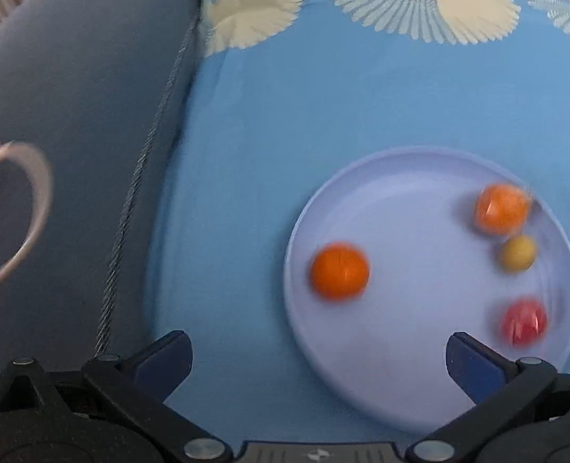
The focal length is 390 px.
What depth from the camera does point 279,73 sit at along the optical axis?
1.279ft

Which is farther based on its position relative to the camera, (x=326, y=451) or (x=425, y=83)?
(x=425, y=83)

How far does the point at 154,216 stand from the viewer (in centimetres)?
29.9

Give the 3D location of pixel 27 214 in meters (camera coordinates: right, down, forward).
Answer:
(-0.133, -0.009, 0.168)

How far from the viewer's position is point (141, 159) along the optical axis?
29.3cm

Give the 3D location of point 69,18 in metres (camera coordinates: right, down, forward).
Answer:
(-0.181, -0.173, 0.250)

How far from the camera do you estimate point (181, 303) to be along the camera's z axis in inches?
10.13

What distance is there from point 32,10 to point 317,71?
0.295m

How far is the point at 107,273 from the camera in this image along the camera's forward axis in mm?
233

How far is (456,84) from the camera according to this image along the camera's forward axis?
1.149 feet

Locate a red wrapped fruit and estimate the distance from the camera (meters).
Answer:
(522, 321), 0.202 meters

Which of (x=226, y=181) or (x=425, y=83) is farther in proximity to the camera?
(x=425, y=83)

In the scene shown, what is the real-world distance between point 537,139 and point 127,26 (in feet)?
1.261

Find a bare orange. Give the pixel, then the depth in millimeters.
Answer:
[339,271], 233 millimeters

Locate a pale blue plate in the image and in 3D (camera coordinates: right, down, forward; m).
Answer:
(385, 183), at (0.074, -0.036, 0.281)

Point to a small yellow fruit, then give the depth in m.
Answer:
(517, 251), 0.227 m

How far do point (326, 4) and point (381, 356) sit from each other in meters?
0.435

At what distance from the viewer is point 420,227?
0.266 m

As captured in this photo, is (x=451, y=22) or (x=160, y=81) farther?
(x=451, y=22)

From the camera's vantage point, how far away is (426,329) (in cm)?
22.9

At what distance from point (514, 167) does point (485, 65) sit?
0.149m
